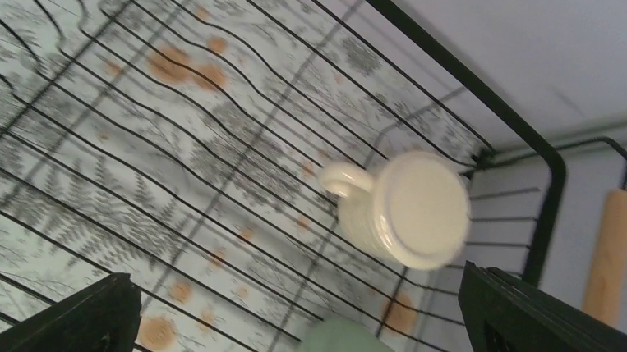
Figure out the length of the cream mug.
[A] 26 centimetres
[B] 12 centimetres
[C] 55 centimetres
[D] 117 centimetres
[B] 12 centimetres
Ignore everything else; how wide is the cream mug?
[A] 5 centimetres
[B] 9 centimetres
[B] 9 centimetres
